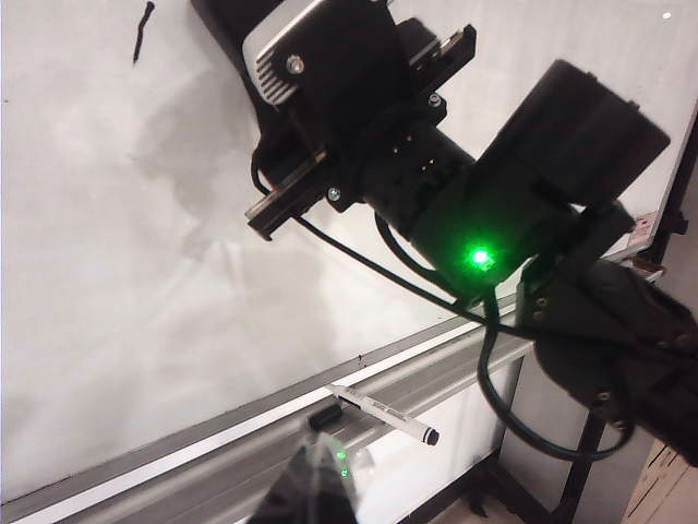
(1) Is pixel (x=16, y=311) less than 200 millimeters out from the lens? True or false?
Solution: false
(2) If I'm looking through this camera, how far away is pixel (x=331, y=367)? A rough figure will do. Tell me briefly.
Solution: Roughly 518 millimeters from the viewpoint.
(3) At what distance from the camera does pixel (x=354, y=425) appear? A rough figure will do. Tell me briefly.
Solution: Close to 490 millimeters.
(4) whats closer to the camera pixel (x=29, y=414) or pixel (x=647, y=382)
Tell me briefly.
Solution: Pixel (x=647, y=382) is closest.
